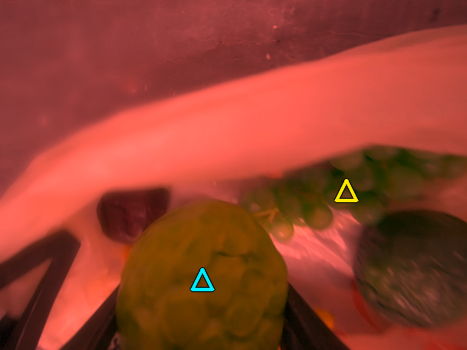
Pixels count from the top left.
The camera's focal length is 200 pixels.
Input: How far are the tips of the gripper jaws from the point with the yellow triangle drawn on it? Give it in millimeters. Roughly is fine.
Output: 109 millimetres
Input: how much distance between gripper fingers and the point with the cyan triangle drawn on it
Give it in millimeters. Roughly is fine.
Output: 36 millimetres
